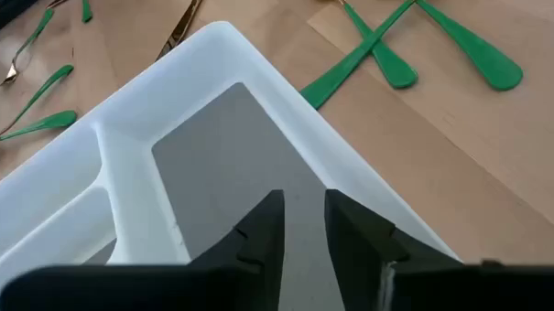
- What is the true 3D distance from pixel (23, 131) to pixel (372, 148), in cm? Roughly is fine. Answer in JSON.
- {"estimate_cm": 38}
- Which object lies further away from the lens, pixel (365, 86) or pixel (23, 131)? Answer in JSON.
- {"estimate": "pixel (23, 131)"}
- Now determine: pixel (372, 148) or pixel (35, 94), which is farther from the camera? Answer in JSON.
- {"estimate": "pixel (35, 94)"}
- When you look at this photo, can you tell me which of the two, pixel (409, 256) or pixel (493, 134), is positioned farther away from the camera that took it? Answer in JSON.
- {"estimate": "pixel (493, 134)"}
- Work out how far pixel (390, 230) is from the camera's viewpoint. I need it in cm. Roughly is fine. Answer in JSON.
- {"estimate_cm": 7}
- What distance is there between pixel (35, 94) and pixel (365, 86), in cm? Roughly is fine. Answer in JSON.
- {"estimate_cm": 40}
